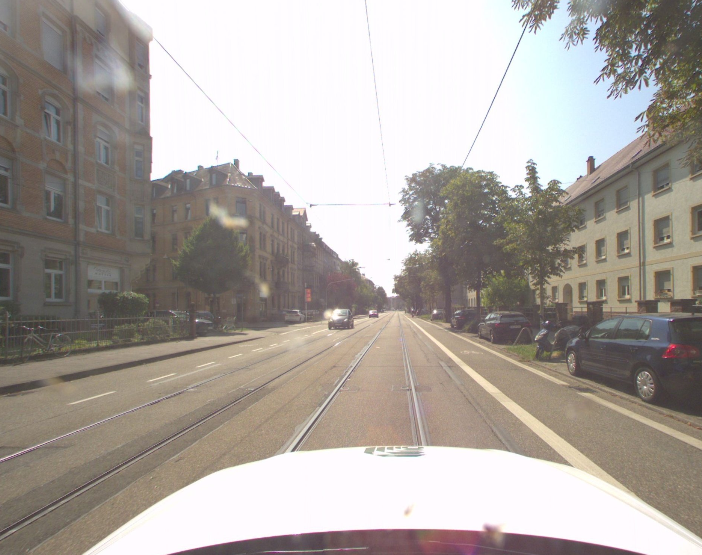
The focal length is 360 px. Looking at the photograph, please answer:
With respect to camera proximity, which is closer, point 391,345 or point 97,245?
point 391,345

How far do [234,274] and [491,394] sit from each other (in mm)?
25311

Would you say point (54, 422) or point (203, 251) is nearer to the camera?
point (54, 422)

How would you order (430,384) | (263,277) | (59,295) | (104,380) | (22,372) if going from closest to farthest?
1. (430,384)
2. (104,380)
3. (22,372)
4. (59,295)
5. (263,277)

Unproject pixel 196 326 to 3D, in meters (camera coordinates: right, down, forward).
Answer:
(-8.58, 2.80, 21.44)

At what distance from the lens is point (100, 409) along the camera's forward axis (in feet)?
20.1

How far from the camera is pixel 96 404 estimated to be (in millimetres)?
6540

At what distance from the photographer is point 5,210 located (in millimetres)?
17671

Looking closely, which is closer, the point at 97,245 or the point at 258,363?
the point at 258,363

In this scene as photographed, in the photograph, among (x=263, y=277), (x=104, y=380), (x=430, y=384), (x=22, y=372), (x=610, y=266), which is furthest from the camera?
(x=263, y=277)

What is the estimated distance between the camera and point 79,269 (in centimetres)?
2088

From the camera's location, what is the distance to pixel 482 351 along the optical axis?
1288 centimetres

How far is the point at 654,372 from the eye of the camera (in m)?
5.38

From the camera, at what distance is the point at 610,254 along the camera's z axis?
24339mm

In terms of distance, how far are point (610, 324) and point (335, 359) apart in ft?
24.3

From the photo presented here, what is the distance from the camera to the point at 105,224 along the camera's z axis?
2345 cm

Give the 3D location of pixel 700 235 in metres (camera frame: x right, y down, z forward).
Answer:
(17.49, -2.11, 16.66)

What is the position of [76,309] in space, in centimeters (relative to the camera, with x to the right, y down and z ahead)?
(-1415, 174, 2058)

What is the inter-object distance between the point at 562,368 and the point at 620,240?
64.8ft

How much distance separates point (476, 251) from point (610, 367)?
15356mm

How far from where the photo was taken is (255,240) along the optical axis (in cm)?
4486

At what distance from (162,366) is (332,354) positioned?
514cm

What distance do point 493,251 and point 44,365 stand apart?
20.2 metres
